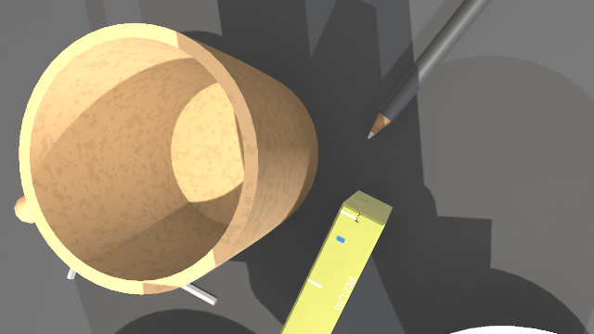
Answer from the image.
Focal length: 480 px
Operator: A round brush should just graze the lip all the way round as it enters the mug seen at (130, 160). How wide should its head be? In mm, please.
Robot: 71
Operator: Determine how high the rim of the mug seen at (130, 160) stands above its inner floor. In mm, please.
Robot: 84
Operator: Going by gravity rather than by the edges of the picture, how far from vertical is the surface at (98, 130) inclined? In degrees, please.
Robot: 1
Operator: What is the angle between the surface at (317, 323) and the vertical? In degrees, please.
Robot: 90
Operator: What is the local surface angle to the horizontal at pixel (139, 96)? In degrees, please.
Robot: 89
